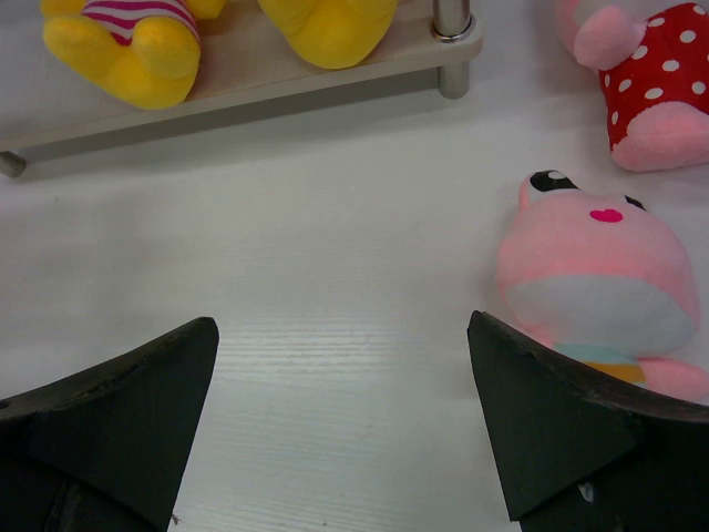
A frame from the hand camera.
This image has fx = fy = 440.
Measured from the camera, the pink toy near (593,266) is 211 millimetres away.
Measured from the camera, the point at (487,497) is 272 millimetres away.
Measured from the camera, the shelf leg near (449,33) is 298 millimetres away.
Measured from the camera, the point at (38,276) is 414 millimetres away.
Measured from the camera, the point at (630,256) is 209 millimetres away.
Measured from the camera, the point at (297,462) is 306 millimetres away.
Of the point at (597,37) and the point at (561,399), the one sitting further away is the point at (597,37).
